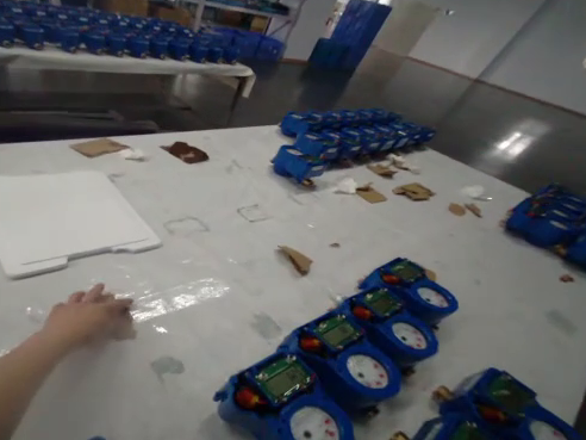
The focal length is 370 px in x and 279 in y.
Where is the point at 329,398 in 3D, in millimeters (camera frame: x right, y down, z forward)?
(39, 272, 438)

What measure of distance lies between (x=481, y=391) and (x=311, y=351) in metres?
0.23

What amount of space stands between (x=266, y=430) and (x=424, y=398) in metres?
0.32

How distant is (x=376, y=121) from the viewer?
1.59 meters

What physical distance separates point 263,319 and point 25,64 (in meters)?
1.68

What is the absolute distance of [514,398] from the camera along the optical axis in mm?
530

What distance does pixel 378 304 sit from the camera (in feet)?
1.91

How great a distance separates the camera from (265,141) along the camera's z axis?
130.9 centimetres

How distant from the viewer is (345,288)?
0.78 m

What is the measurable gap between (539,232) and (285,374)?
106.5cm

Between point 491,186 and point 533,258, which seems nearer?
point 533,258

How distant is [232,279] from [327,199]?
1.667 feet

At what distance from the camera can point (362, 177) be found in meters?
1.24

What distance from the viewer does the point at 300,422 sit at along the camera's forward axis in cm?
40.5

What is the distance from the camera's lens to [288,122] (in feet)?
4.48

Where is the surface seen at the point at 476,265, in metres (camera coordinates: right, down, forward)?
(0.447, 0.151, 1.018)

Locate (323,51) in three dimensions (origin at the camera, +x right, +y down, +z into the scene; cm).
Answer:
(60.5, -468.3, 788.5)

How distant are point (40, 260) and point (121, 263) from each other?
5.07 inches

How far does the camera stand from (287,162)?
1046 millimetres
